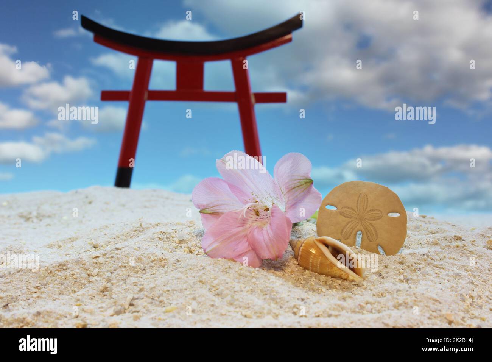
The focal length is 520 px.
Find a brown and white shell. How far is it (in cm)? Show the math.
Position in the image: (327, 258)
Endpoints: (289, 242), (363, 271)
Size in pixels = √((363 - 289)² + (271 - 242)²) = 79 px
Real size ≈ 4.4 cm
Depth = focal length × real size / size in pixels = 520 × 4.4 / 79 = 29.0 cm
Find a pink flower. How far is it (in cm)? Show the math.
Position in the image: (254, 206)
Endpoints: (201, 239), (310, 172)
Size in pixels = √((310 - 201)² + (239 - 172)²) = 128 px
Real size ≈ 7.4 cm
Depth = focal length × real size / size in pixels = 520 × 7.4 / 128 = 30.1 cm
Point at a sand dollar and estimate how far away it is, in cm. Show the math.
Position in the image: (363, 216)
Endpoints: (321, 205), (406, 228)
Size in pixels = √((406 - 321)² + (228 - 205)²) = 88 px
Real size ≈ 5.7 cm
Depth = focal length × real size / size in pixels = 520 × 5.7 / 88 = 33.7 cm
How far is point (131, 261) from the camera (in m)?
0.301
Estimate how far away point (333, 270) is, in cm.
28.7
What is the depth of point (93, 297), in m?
0.274
